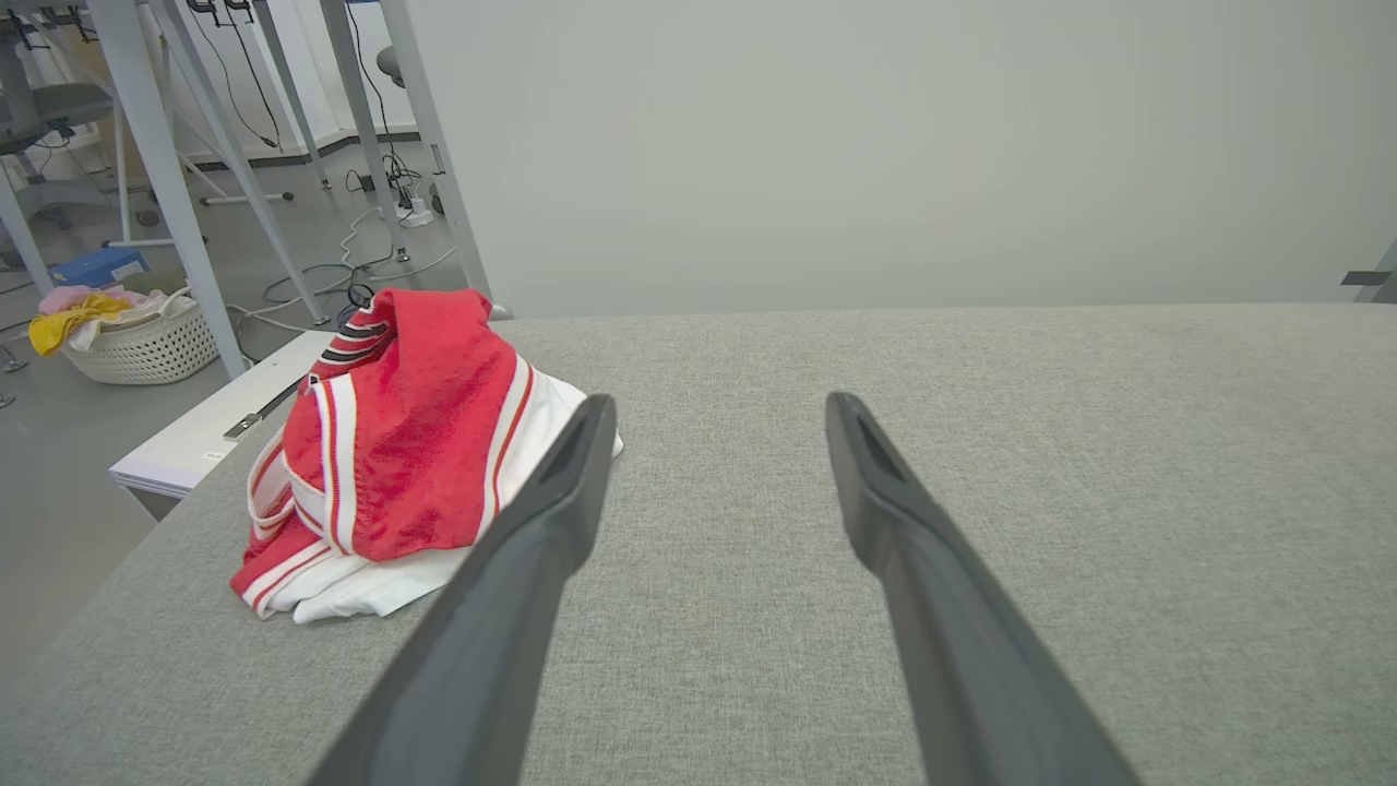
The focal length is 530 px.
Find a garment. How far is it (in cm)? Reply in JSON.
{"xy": [404, 448], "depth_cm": 24.2}
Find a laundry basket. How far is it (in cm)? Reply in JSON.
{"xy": [138, 337], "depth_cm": 96.4}
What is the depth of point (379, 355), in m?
0.29
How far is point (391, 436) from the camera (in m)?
0.24
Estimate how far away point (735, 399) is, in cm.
34.5
